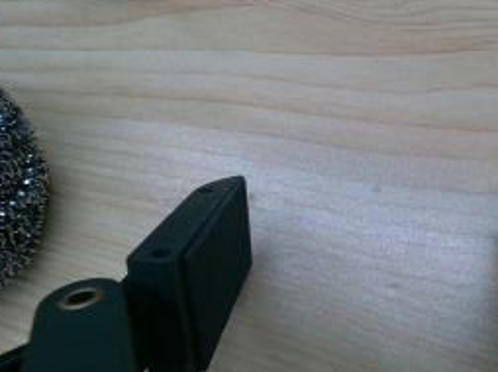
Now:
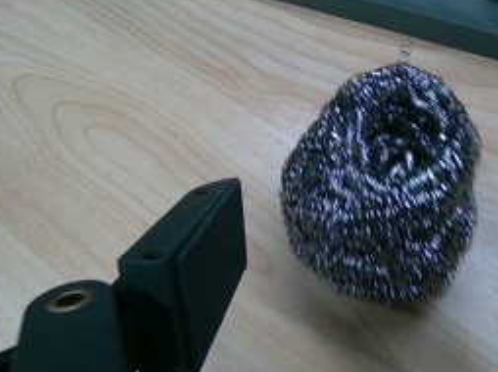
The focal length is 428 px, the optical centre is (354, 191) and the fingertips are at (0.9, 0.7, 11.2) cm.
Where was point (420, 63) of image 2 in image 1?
[38, 14]
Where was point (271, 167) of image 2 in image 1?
out of view
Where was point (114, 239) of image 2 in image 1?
out of view
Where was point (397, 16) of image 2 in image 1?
out of view
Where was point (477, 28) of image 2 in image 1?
out of view
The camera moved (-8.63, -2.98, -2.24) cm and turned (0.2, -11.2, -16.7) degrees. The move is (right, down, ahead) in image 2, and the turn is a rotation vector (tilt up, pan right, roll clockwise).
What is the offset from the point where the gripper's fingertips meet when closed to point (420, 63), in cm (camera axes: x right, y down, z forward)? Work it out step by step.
Same point in image 1: (38, 14)
Lens distortion: small
With the camera's turn undone = (38, 14) rotated by (-0.2, 11.2, 16.7) degrees = (206, -30)
Disparity in x = 206 - 420 = -214 px
Pixels from centre = 206 - 354 = -148 px
Depth = (focal length * move right - pixels from centre * move ahead) / disparity = (428 * (-8.63) - (-148) * (-2.24)) / (-214) = (-3693.64 - 331.52) / (-214) = -4025.16 / (-214) = 18.8 cm
Right of the camera = (x - centre x) * depth / focal length = (420 - 354) * 18.8 / 428 = 2.9 cm
Down from the camera = (y - centre y) * depth / focal length = (63 - 191) * 18.8 / 428 = -5.6 cm
From the fingertips = (right, down, depth) - fingertips = (2.9, -5.6, 18.8) - (0.9, 0.7, 11.2) = (2.0, -6.3, 7.6) cm
Would closing now pinch that exact spot? no
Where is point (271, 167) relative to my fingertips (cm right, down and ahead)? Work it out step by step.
Same point in image 1: out of view, so can't triangulate
Depth ≈ 16.4 cm
Right of the camera = (x - centre x) * depth / focal length = (271 - 354) * 16.4 / 428 = -3.2 cm
Down from the camera = (y - centre y) * depth / focal length = (167 - 191) * 16.4 / 428 = -0.9 cm
From the fingertips = (right, down, depth) - fingertips = (-3.2, -0.9, 16.4) - (0.9, 0.7, 11.2) = (-4.1, -1.6, 5.2) cm
Would closing now pinch that exact spot? no
